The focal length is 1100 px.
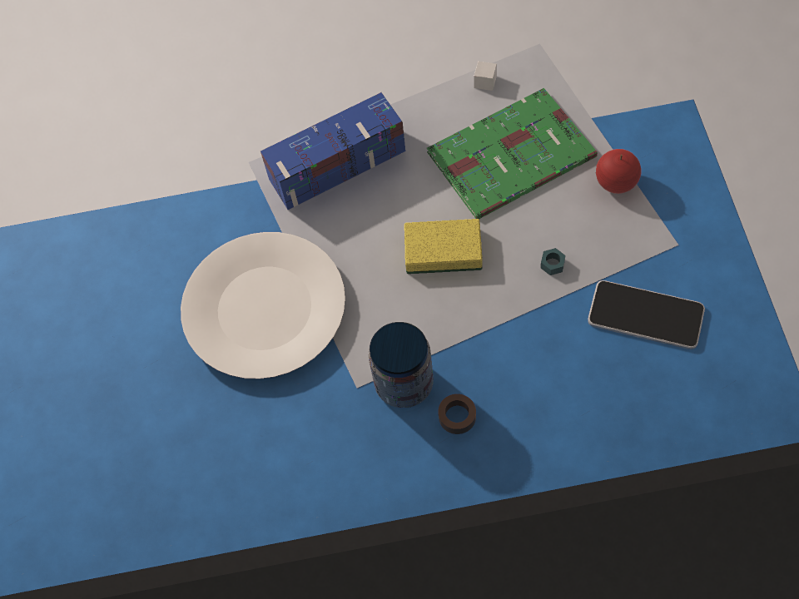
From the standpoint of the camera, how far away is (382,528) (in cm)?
102.1

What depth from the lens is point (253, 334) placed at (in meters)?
1.555

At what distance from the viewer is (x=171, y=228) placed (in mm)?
1656

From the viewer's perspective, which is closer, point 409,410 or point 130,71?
point 409,410

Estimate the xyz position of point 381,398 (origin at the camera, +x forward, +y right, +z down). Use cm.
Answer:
(148.7, -2.4, 13.4)

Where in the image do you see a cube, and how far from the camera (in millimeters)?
[485, 76], 1711 millimeters

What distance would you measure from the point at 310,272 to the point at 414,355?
263 millimetres

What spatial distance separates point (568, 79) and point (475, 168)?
134.8cm

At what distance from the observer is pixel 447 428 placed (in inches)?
57.51

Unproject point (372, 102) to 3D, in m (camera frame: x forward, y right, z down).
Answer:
(1.644, -0.040, -0.295)

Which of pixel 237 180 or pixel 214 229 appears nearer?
pixel 214 229

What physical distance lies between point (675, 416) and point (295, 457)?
1.669ft

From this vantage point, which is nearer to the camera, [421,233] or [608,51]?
[421,233]

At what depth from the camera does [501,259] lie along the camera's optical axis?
5.219 ft

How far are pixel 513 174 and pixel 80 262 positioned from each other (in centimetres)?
66.0

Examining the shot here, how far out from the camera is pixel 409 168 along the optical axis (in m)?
1.676

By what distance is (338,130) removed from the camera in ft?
5.331

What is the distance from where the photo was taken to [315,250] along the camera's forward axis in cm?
159.7

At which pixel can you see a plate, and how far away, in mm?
(262, 304), 1577 mm
